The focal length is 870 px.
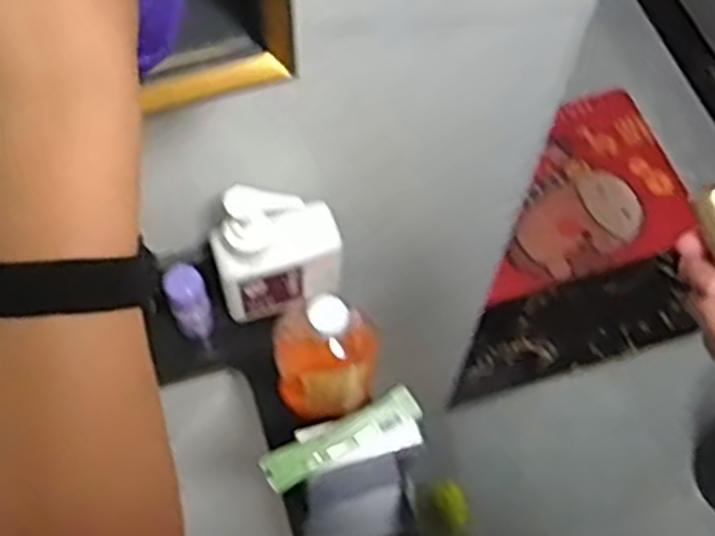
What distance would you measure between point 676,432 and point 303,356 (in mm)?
1221

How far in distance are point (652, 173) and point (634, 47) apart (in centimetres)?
39.7

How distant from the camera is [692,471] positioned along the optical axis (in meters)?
1.649

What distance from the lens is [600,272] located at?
6.000 ft

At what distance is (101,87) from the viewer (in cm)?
34.2

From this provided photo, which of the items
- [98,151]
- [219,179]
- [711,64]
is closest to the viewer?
[98,151]

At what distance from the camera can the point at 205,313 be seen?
81.3 centimetres

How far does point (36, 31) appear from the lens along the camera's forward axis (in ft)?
1.110

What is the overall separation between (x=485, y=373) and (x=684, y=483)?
0.425 metres

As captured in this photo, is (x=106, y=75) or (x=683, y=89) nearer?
(x=106, y=75)

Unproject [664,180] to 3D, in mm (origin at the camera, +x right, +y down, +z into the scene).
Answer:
(647, -185, 1884)

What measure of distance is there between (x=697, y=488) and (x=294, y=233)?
122.4 cm

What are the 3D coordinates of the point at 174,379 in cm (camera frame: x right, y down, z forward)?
(-19.0, 11.6, 89.4)

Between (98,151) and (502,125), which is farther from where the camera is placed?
(502,125)

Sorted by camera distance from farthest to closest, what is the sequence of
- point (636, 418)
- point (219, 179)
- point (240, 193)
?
point (636, 418), point (219, 179), point (240, 193)

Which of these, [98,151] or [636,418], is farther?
[636,418]

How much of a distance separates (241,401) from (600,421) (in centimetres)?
103.2

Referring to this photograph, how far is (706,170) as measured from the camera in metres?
2.173

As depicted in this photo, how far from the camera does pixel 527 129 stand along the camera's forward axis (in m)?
0.838

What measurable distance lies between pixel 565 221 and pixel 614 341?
266 millimetres

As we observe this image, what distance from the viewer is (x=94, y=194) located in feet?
1.092

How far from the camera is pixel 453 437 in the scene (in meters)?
1.654

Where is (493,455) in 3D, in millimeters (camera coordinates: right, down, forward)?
(255, 355, 1668)
